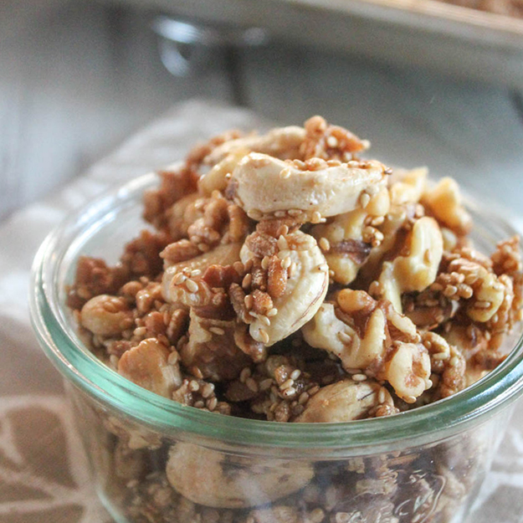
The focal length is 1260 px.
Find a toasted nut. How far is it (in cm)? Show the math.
Position in the image: (301, 186)
Endpoints: (231, 186), (378, 186)
Apparent size = 378 - 231 = 147 px
Actual size ≈ 2.6 cm
Distance = focal length × actual size / apparent size = 1260 × 2.6 / 147 = 22.3 cm
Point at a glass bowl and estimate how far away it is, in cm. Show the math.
Position in the image: (278, 467)
Endpoints: (73, 404), (479, 484)
Apparent size = √((479 - 73)² + (484 - 404)²) = 414 px
Actual size ≈ 7.7 cm
Distance = focal length × actual size / apparent size = 1260 × 7.7 / 414 = 23.4 cm
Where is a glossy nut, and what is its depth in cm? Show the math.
Position in the image: (232, 476)
Endpoints: (166, 471), (307, 481)
Apparent size = √((307 - 166)² + (481 - 471)²) = 141 px
Actual size ≈ 2.5 cm
Distance = focal length × actual size / apparent size = 1260 × 2.5 / 141 = 22.3 cm
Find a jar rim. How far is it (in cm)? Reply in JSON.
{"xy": [285, 433], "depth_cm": 21.5}
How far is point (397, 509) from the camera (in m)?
0.235
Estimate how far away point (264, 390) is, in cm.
22.6
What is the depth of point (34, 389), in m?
0.295
